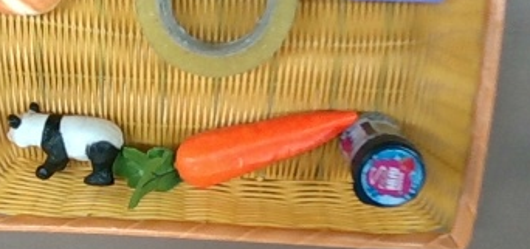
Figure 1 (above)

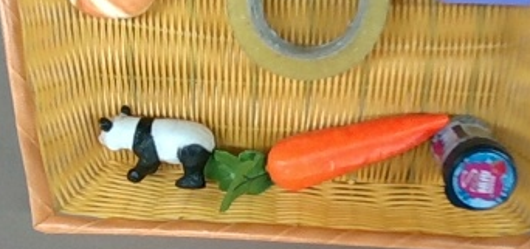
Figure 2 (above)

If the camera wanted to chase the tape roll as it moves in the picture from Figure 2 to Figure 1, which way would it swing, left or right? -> left
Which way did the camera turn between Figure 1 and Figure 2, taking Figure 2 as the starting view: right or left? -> right
